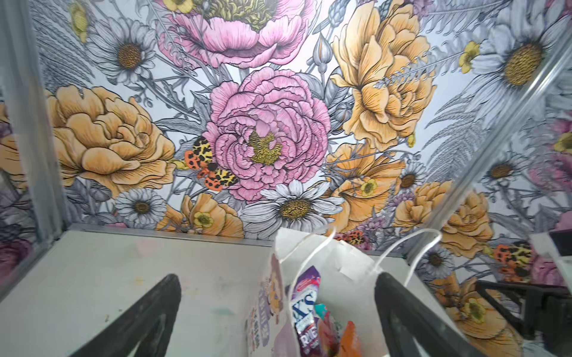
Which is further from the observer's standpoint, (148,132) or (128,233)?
(128,233)

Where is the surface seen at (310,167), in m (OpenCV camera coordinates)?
(0.092, -0.015, 0.598)

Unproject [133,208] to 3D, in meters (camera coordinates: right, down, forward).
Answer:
(-0.411, 0.094, 0.561)

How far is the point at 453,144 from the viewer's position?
0.653 m

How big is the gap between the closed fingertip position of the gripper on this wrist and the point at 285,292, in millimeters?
205

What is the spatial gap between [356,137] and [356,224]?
12.90 inches

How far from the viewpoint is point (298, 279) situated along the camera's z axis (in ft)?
0.971

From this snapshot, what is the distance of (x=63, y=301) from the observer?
1.273 feet

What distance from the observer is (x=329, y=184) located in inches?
25.05

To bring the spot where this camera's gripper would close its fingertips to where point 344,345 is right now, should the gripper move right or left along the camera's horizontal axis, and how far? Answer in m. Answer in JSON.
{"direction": "right", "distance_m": 0.095}

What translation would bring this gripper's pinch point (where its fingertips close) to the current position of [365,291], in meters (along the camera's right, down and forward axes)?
(0.146, 0.137, 0.245)

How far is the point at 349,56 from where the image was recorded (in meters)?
0.482

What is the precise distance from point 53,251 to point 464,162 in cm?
120.3

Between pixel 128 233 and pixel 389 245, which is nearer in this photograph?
pixel 128 233

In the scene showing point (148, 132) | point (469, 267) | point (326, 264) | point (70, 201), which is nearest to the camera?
point (326, 264)

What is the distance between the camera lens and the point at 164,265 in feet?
1.654

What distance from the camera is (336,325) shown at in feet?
1.153

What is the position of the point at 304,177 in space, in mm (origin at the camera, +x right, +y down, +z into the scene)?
(73, 13, 610)

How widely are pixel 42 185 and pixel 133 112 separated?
26.7 cm

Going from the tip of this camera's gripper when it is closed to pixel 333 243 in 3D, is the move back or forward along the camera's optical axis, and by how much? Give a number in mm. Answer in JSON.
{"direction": "forward", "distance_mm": 261}

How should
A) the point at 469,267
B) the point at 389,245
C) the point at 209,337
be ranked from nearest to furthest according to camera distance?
the point at 209,337
the point at 469,267
the point at 389,245

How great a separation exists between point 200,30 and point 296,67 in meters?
0.215

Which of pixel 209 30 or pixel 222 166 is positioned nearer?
pixel 209 30

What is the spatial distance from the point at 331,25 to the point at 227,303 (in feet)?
2.118

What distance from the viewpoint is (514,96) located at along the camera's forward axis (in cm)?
61.1

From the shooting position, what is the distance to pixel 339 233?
0.753 meters

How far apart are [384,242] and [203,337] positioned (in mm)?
724
